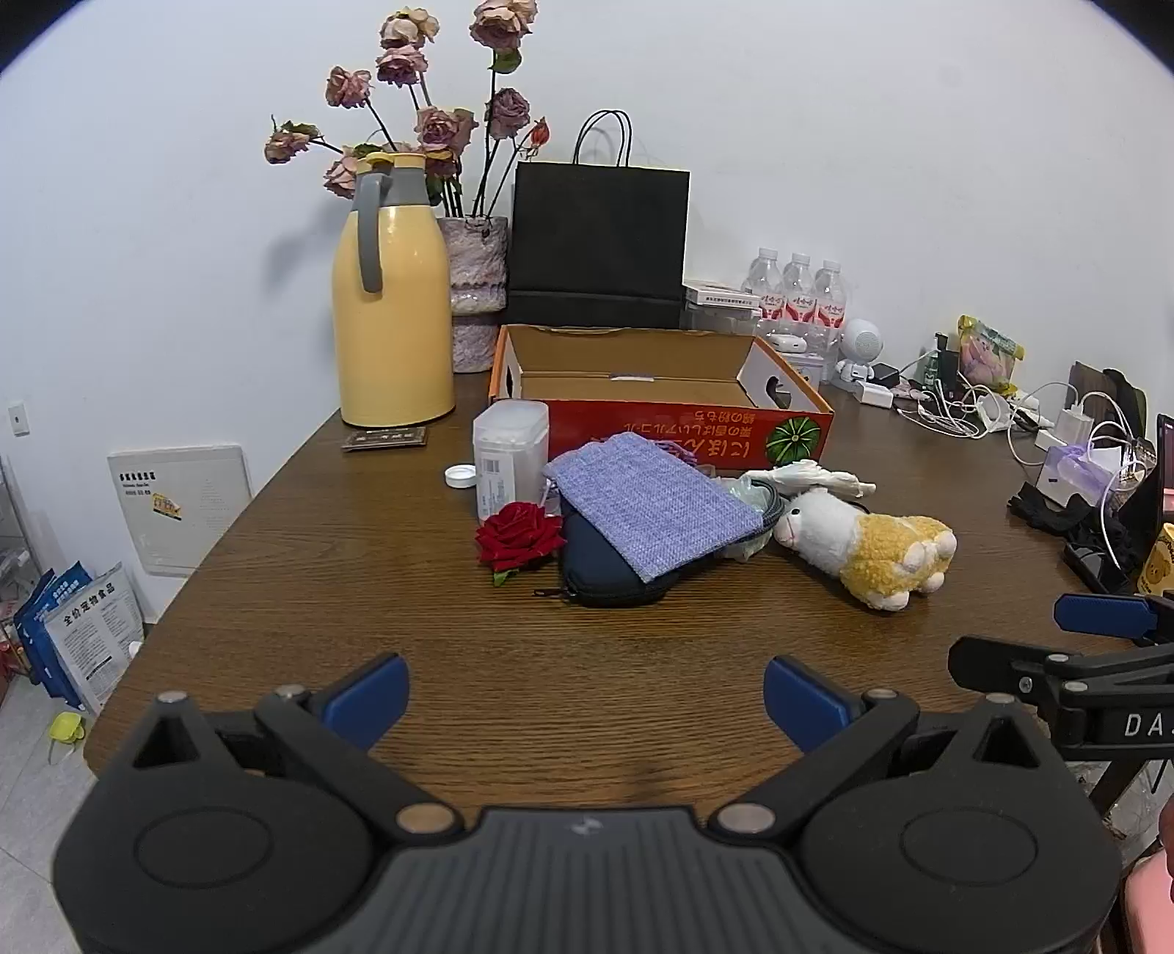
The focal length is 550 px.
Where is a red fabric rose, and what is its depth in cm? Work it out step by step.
Position in the image: (519, 534)
Edge pixels: (481, 551), (555, 516)
Apparent span = √((555 − 481)² + (551 − 516)²) = 82 px
True span ≈ 5.5 cm
Depth = focal length × true span ÷ apparent span = 550 × 5.5 ÷ 82 = 36.9 cm
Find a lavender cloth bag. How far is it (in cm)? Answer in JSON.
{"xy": [654, 508], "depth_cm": 35.4}
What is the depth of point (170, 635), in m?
0.272
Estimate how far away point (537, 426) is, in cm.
38.6
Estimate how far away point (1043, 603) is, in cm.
34.5
